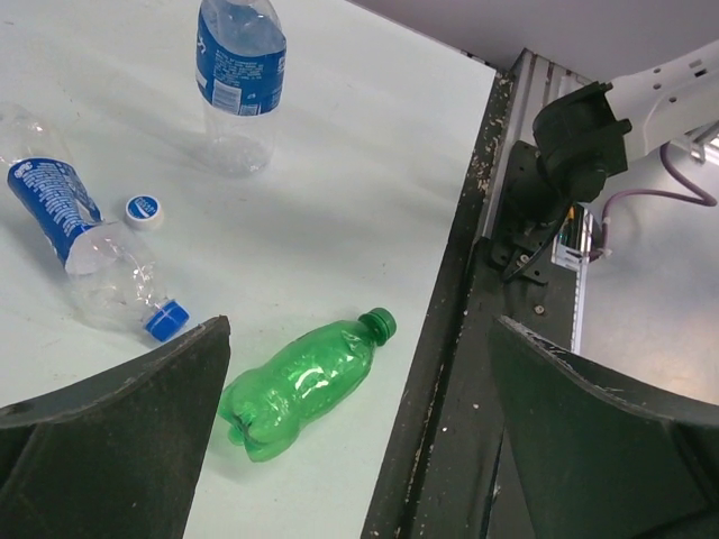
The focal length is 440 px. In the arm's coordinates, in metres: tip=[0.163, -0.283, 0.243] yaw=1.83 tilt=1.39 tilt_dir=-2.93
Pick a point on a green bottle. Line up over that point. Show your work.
Green bottle: at (298, 387)
Spot straight below the gripper: (300, 423)
Offset right in the picture ≈ -0.004 m
Offset up in the picture ≈ 0.023 m
Picture right, in the arm's axes = (cos(yaw), sin(yaw)) = (cos(1.83), sin(1.83)) = (-0.256, 0.967)
Picture up, in the arm's axes = (-sin(yaw), cos(yaw)) = (-0.967, -0.256)
Move = offset right · picture right + offset up · picture up = -0.004 · (-0.256, 0.967) + 0.023 · (-0.967, -0.256) = (-0.021, -0.010) m
Goal = tip + move = (0.163, -0.283) + (-0.021, -0.010) = (0.142, -0.293) m
Length of the move = √((-0.021)² + (-0.010)²) = 0.023 m
Lined up before the move (within 0.02 m)? 0.023 ≥ 0.02, so no
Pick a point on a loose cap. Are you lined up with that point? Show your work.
Loose cap: at (144, 210)
Spot straight below the gripper: (300, 423)
Offset right in the picture ≈ -0.148 m
Offset up in the picture ≈ 0.183 m
Picture right, in the arm's axes = (cos(yaw), sin(yaw)) = (cos(1.83), sin(1.83)) = (-0.256, 0.967)
Picture up, in the arm's axes = (-sin(yaw), cos(yaw)) = (-0.967, -0.256)
Move = offset right · picture right + offset up · picture up = -0.148 · (-0.256, 0.967) + 0.183 · (-0.967, -0.256) = (-0.139, -0.190) m
Goal = tip + move = (0.163, -0.283) + (-0.139, -0.190) = (0.024, -0.473) m
Length of the move = √((-0.139)² + (-0.190)²) = 0.235 m
Lined up (within 0.02 m)? 0.235 ≥ 0.02, so no
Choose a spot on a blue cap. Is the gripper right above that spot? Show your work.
Blue cap: at (166, 320)
Spot straight below the gripper: (300, 423)
Offset right in the picture ≈ -0.108 m
Offset up in the picture ≈ 0.078 m
Picture right, in the arm's axes = (cos(yaw), sin(yaw)) = (cos(1.83), sin(1.83)) = (-0.256, 0.967)
Picture up, in the arm's axes = (-sin(yaw), cos(yaw)) = (-0.967, -0.256)
Move = offset right · picture right + offset up · picture up = -0.108 · (-0.256, 0.967) + 0.078 · (-0.967, -0.256) = (-0.048, -0.124) m
Goal = tip + move = (0.163, -0.283) + (-0.048, -0.124) = (0.115, -0.407) m
Length of the move = √((-0.048)² + (-0.124)²) = 0.133 m
Lined up (within 0.02 m)? 0.133 ≥ 0.02, so no
